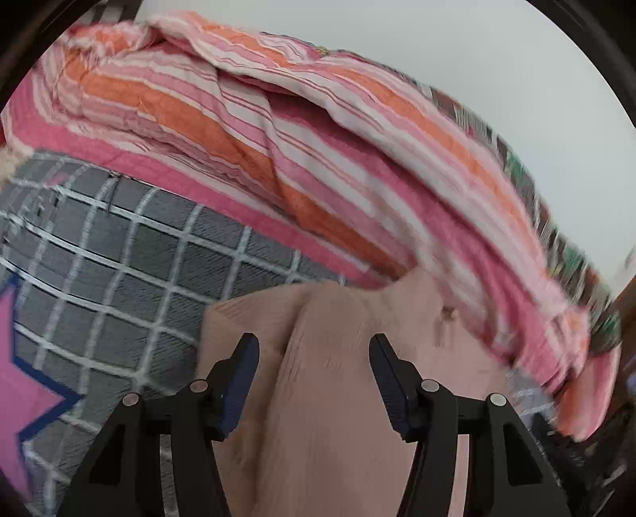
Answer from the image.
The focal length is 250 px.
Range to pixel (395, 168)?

19.9 cm, roughly.

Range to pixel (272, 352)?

14.1 cm, roughly.

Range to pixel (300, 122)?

18.9 cm, roughly.

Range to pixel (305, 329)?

15.7 cm, roughly.

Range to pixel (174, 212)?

15.3 cm, roughly.

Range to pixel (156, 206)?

14.7 cm, roughly.

